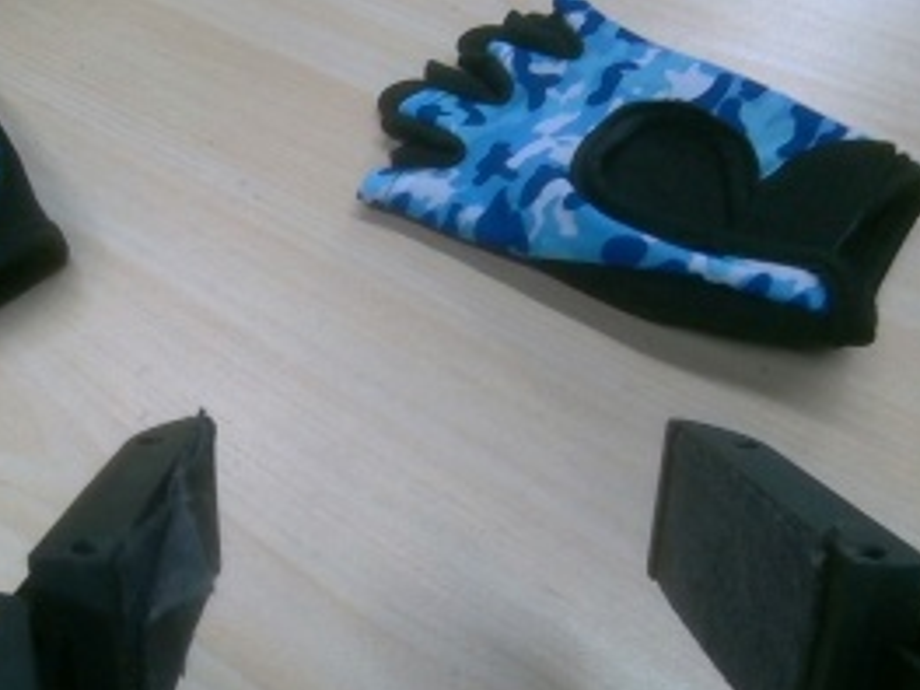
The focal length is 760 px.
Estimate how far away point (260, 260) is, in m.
0.178
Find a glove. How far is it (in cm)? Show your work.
Pixel: (599, 159)
Opposite edges: (425, 80), (884, 271)
Span in pixels = √((884 − 425)² + (271 − 80)²) = 497 px
Actual span ≈ 11.5 cm
Distance from the camera = focal length × actual span ÷ span in pixels = 760 × 11.5 ÷ 497 = 17.6 cm
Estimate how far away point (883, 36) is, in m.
0.212
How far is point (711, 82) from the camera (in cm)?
18.6
